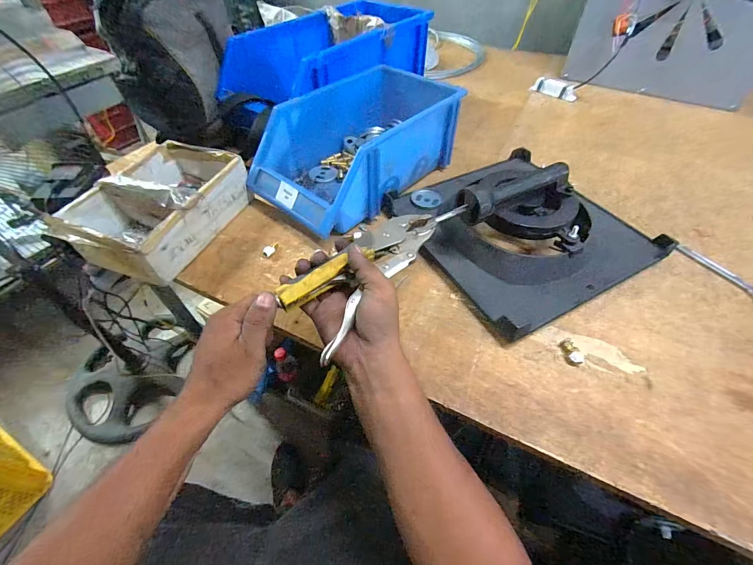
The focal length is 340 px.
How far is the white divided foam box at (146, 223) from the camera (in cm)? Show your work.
Edge pixels: (89, 263), (239, 157)
Physical size across the view: about 27.1 cm
Size in the image = sqrt((239 - 89)^2 + (263 - 157)^2) = 184 px
Distance = focal length * physical size / size in the image = 340 * 27.1 / 184 = 50.1 cm
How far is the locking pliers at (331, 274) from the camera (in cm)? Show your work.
Edge pixels: (286, 310), (421, 214)
Physical size across the view: about 17.2 cm
Size in the image = sqrt((421 - 286)^2 + (310 - 214)^2) = 166 px
Distance = focal length * physical size / size in the image = 340 * 17.2 / 166 = 35.2 cm
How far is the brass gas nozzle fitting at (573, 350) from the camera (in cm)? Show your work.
Edge pixels: (560, 341), (581, 364)
Physical size across the view: about 3.5 cm
Size in the image = sqrt((581 - 560)^2 + (364 - 341)^2) = 31 px
Distance = focal length * physical size / size in the image = 340 * 3.5 / 31 = 38.4 cm
